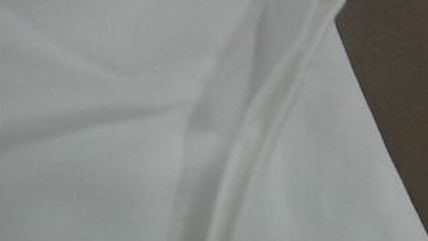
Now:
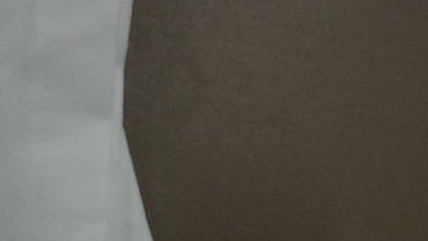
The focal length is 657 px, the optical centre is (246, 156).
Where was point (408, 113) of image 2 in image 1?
out of view
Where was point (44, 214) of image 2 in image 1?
[309, 147]
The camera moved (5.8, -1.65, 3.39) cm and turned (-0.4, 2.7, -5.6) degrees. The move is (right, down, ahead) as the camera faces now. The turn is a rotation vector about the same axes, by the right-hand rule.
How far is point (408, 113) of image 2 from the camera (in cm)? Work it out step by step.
Match in image 1: out of view, so can't triangulate
Depth ≈ 20.3 cm
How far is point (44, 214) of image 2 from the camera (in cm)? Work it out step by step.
Match in image 1: (309, 147)
Lens distortion: small
Without the rotation = (309, 147) rotated by (0.4, -2.7, 5.6) degrees = (279, 147)
Parallax in x = 279 - 44 = 235 px
Pixels from centre = 279 - 246 = 33 px
Depth = (focal length · move right - pixels from centre · move ahead) / parallax = (657 · 5.8 - 33 · 3.39) / 235 = (3810.6 - 111.87) / 235 = 3698.73 / 235 = 15.7 cm
